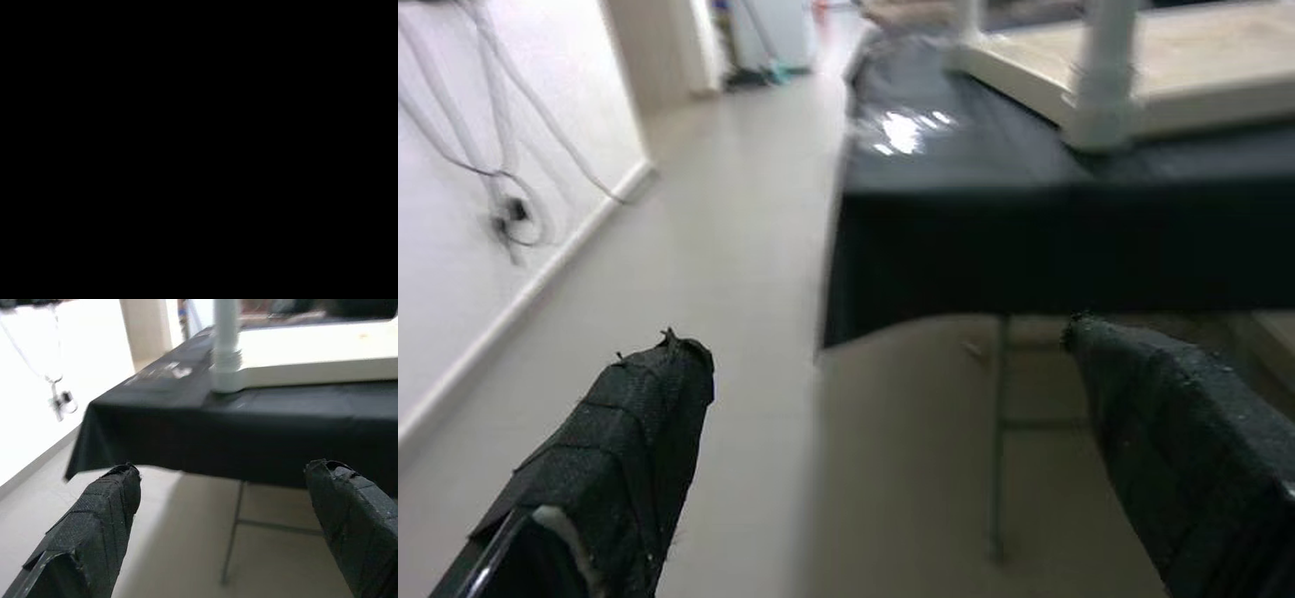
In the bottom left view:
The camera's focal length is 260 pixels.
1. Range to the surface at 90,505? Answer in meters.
Approximately 0.073 meters.
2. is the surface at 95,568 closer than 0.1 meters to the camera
yep
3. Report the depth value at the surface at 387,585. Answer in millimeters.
Depth: 64 millimeters.
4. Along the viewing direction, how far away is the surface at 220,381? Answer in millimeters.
It's 365 millimeters away.
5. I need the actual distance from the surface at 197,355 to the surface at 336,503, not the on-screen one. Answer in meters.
Somewhere around 0.554 meters.
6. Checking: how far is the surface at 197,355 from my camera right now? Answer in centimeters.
Close to 58.4 centimeters.
